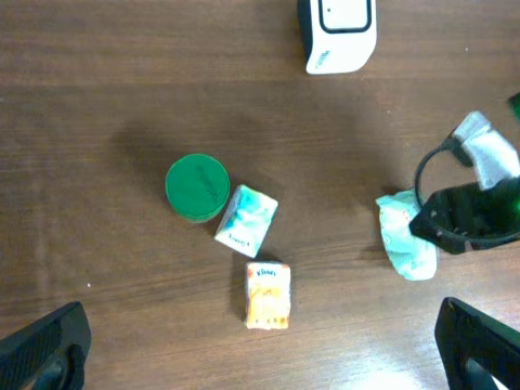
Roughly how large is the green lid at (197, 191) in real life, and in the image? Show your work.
Actual size ≈ 7.0 cm
Opposite edges: (197, 154), (197, 221)
Size in pixels = 221 − 154 = 67 px
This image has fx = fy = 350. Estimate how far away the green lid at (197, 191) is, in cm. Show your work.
Distance = focal length × actual size / size in pixels = 350 × 7.0 / 67 = 36.6 cm
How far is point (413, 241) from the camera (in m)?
0.445
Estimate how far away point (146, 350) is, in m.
0.403
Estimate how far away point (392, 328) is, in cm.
46.8
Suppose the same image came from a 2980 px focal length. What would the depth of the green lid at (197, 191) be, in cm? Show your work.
Distance = focal length × actual size / size in pixels = 2980 × 7.0 / 67 = 311.3 cm
